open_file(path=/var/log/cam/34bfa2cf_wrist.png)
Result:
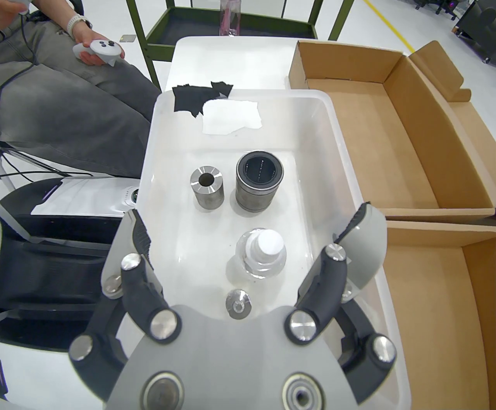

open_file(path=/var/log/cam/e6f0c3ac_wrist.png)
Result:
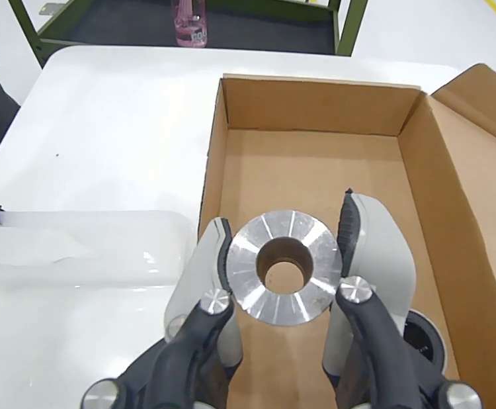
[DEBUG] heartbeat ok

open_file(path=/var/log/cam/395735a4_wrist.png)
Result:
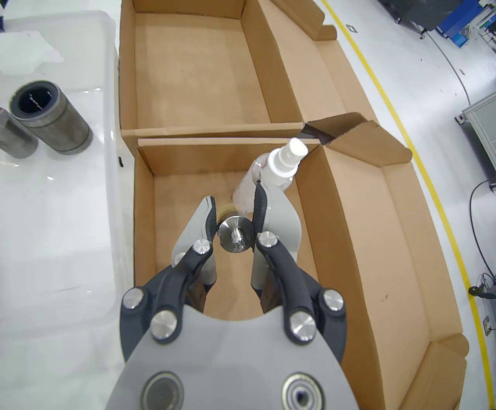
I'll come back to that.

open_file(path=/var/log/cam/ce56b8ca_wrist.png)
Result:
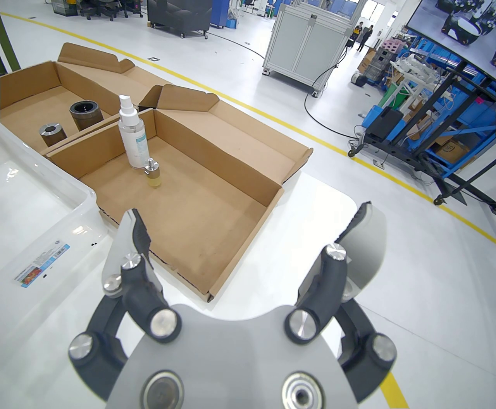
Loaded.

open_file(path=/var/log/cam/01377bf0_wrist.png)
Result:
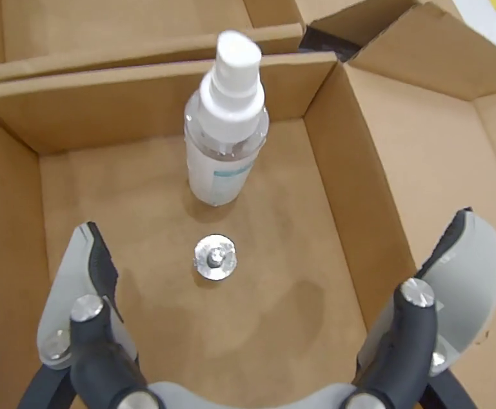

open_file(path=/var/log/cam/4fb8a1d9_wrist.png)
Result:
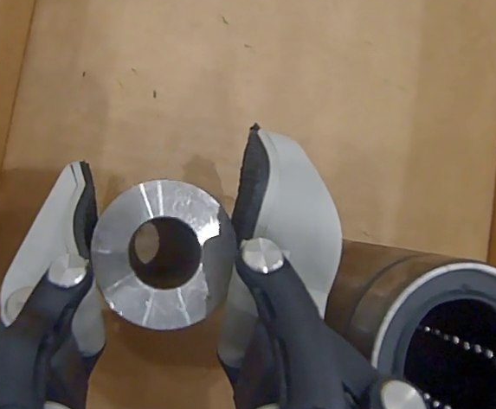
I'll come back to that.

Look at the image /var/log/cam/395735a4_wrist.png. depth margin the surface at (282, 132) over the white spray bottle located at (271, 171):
8 cm
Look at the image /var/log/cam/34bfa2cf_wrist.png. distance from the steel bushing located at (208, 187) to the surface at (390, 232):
21 cm
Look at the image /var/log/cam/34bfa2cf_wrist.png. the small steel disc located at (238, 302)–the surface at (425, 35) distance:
344 cm
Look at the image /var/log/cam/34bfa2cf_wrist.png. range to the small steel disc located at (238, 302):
17 cm
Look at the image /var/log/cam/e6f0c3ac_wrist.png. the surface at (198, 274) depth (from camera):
11 cm
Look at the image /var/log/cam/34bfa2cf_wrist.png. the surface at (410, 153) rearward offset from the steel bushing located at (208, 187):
9 cm
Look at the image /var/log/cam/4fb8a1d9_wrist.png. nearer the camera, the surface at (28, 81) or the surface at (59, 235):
the surface at (59, 235)
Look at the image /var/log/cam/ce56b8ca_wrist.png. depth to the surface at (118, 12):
318 cm
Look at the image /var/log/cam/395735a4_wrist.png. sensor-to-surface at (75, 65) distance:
22 cm
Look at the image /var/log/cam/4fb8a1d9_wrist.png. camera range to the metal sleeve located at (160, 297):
10 cm
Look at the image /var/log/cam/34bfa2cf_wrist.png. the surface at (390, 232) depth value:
19 cm
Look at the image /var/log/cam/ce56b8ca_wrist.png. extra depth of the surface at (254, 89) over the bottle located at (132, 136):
192 cm
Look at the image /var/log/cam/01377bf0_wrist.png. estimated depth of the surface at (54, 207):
22 cm
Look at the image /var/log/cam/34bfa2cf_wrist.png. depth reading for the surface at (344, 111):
33 cm
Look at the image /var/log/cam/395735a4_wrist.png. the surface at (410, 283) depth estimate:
27 cm
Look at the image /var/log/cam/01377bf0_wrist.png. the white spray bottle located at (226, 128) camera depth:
13 cm
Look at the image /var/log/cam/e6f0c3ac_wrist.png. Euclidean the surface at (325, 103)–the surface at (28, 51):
170 cm
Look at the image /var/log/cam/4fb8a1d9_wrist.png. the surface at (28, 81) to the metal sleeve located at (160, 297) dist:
10 cm
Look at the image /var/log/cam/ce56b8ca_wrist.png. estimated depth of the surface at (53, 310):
22 cm
